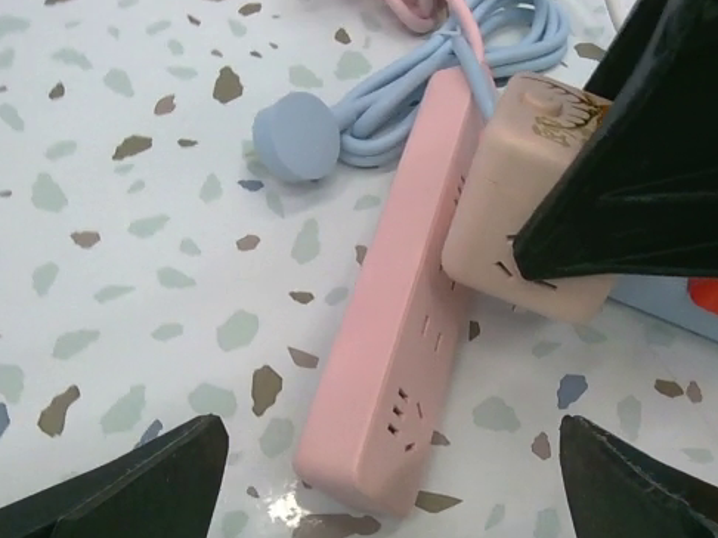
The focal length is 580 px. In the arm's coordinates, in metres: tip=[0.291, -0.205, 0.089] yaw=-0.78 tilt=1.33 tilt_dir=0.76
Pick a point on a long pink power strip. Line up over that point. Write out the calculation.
Long pink power strip: at (375, 411)
Going straight down, the gripper lands at: (380, 468)
Error right in the picture ≈ -0.002 m
Error up in the picture ≈ 0.016 m
Picture right, in the arm's axes = (cos(yaw), sin(yaw)) = (cos(-0.78), sin(-0.78)) = (0.711, -0.703)
Picture up, in the arm's axes = (-sin(yaw), cos(yaw)) = (0.703, 0.711)
Move = error right × picture right + error up × picture up = -0.002 × (0.711, -0.703) + 0.016 × (0.703, 0.711) = (0.010, 0.013) m
New position = tip + move = (0.291, -0.205) + (0.010, 0.013) = (0.301, -0.192) m
Distance to move = √(0.010² + 0.013²) = 0.016 m
Lined up to begin with (within 0.02 m)? 0.016 < 0.02, so yes
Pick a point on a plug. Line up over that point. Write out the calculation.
Plug: at (547, 118)
Going straight down, the gripper lands at: (380, 468)
Error right in the picture ≈ 0.043 m
Error up in the picture ≈ 0.089 m
Picture right, in the arm's axes = (cos(yaw), sin(yaw)) = (cos(-0.78), sin(-0.78)) = (0.711, -0.703)
Picture up, in the arm's axes = (-sin(yaw), cos(yaw)) = (0.703, 0.711)
Move = error right × picture right + error up × picture up = 0.043 × (0.711, -0.703) + 0.089 × (0.703, 0.711) = (0.093, 0.033) m
New position = tip + move = (0.291, -0.205) + (0.093, 0.033) = (0.384, -0.172) m
Distance to move = √(0.093² + 0.033²) = 0.099 m
Lined up to begin with (within 0.02 m)? 0.099 ≥ 0.02, so no
